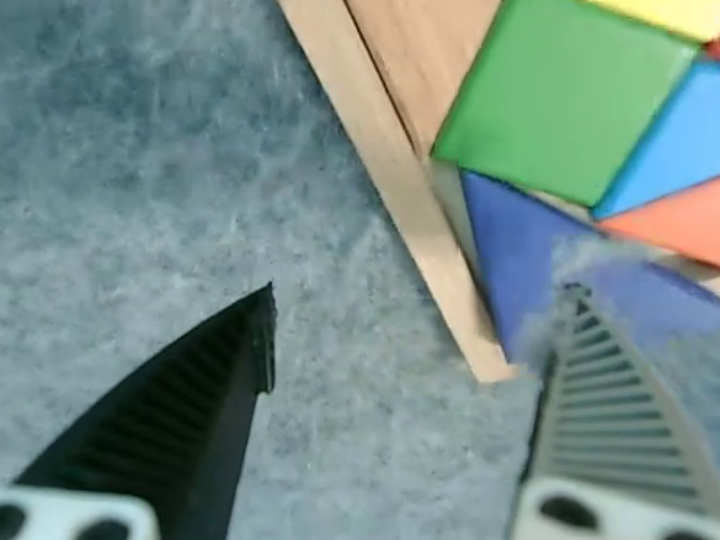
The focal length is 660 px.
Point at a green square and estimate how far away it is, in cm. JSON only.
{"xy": [557, 86], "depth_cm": 11.8}
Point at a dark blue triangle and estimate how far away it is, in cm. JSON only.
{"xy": [521, 256], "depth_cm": 13.1}
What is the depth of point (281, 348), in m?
0.168
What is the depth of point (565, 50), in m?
0.114
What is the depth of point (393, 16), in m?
0.115
